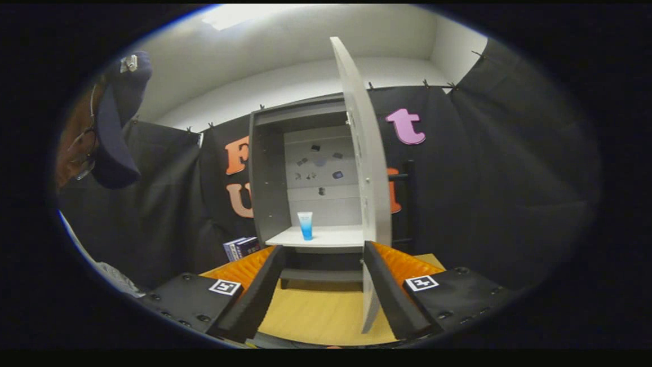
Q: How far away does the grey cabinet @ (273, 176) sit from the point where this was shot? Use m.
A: Depth: 0.797 m.
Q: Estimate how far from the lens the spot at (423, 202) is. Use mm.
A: Somewhere near 929 mm.
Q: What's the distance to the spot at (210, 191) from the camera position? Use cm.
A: The spot at (210, 191) sits about 135.0 cm away.
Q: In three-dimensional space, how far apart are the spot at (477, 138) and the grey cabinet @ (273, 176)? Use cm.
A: That's roughly 118.3 cm.
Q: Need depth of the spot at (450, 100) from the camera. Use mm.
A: I'd estimate 907 mm.
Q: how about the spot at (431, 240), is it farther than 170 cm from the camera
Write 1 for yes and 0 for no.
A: 0
